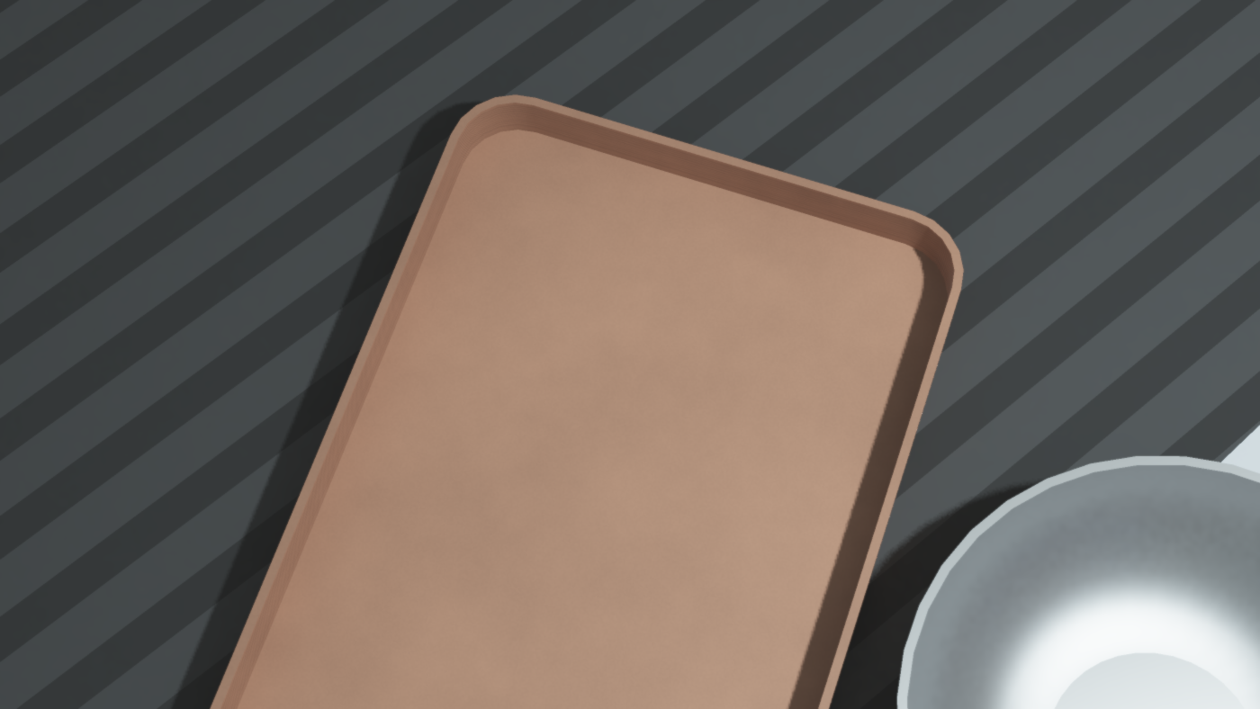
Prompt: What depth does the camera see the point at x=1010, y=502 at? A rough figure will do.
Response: 74 cm

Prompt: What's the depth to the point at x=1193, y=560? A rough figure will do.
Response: 77 cm

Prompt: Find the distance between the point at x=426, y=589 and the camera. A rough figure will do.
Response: 78 cm

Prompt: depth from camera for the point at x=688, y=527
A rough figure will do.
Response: 79 cm

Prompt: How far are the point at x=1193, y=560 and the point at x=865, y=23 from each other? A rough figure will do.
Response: 23 cm

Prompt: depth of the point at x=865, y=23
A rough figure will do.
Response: 86 cm

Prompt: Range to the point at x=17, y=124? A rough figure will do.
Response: 85 cm

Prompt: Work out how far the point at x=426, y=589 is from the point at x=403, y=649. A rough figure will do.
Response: 2 cm

